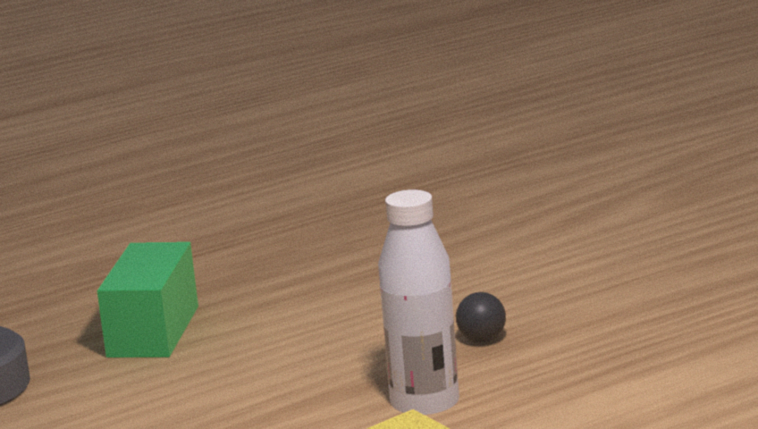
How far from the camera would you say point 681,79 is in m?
1.95

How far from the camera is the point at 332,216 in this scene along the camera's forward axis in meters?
1.69

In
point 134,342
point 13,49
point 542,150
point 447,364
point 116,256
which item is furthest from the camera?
point 13,49

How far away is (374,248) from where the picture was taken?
5.309 feet

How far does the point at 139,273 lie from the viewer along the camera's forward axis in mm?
1467

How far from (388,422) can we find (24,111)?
0.88 meters

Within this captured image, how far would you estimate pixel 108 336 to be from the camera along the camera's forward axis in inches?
57.40

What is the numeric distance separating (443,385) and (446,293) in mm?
64

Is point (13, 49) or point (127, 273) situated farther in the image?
point (13, 49)

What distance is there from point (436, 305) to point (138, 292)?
242 mm

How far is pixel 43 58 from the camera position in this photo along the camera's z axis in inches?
86.29

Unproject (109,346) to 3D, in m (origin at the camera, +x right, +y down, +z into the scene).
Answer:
(-0.195, 0.095, 1.461)

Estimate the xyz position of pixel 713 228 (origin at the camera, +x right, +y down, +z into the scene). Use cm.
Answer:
(26.5, 1.1, 160.0)

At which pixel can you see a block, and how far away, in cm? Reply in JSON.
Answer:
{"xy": [147, 299], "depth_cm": 144.2}

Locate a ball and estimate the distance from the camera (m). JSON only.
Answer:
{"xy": [480, 316], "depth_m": 1.418}

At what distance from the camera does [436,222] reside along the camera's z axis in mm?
1659

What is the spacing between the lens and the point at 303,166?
71.18 inches

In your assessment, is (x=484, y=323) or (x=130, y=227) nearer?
(x=484, y=323)
